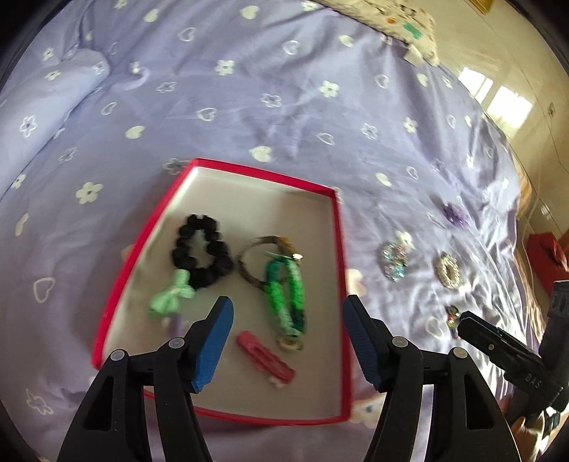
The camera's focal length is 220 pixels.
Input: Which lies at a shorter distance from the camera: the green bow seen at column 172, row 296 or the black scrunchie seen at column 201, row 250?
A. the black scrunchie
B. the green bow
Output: B
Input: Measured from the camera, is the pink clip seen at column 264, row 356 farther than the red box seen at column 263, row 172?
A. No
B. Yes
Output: A
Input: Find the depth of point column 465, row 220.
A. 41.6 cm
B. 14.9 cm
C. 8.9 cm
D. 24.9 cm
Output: A
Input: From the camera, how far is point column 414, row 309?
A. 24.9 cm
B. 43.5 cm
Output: A
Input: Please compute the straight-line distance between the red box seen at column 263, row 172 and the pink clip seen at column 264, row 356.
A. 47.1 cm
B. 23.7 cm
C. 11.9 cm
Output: B
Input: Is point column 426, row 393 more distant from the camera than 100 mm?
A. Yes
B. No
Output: A
